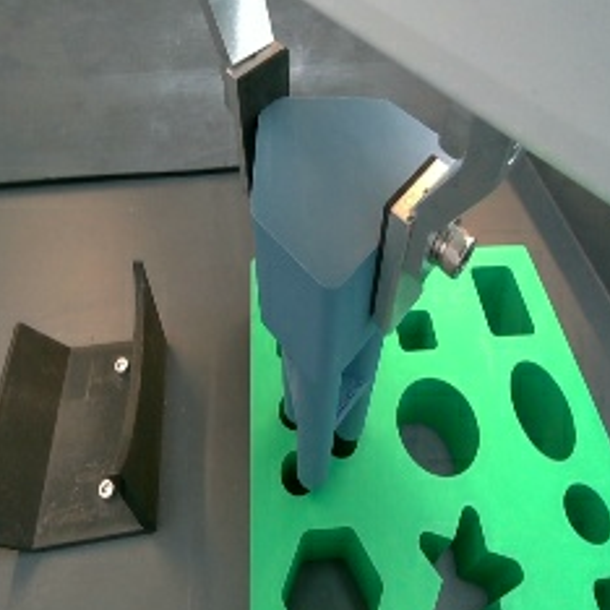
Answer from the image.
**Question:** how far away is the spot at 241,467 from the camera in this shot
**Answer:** ~29.4 cm.

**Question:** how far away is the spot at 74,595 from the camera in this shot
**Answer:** ~25.2 cm.

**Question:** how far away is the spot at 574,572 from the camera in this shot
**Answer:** ~22.0 cm.

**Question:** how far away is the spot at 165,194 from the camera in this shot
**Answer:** ~43.4 cm.

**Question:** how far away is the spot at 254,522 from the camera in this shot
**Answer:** ~22.8 cm.

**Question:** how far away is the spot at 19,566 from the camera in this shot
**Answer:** ~25.9 cm.

